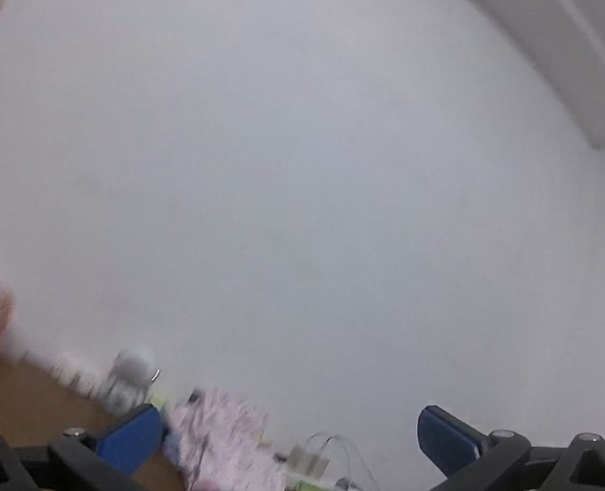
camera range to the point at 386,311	0.953 m
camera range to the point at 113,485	0.062 m
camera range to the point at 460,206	1.087 m
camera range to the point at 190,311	0.773 m
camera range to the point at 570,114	1.459 m
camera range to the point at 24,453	0.073 m
